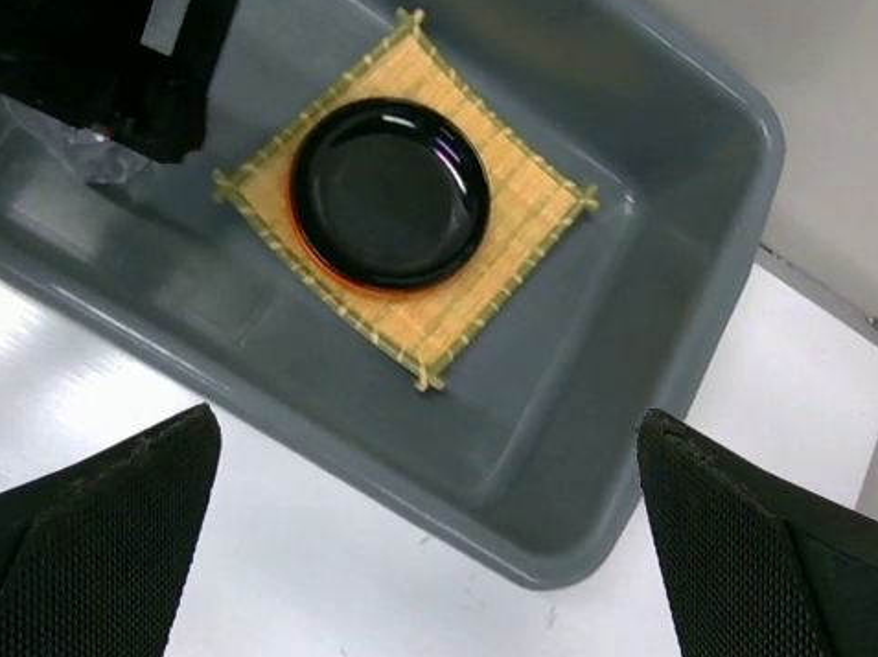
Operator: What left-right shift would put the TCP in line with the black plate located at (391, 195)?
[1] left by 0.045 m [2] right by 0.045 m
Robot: [1]
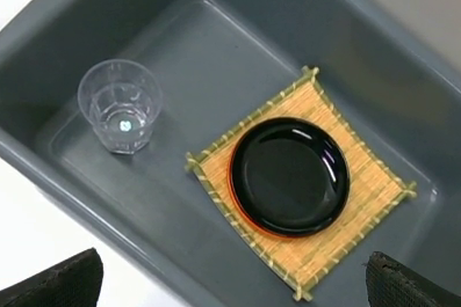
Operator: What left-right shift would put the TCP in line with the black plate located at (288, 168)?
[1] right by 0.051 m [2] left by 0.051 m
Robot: [1]
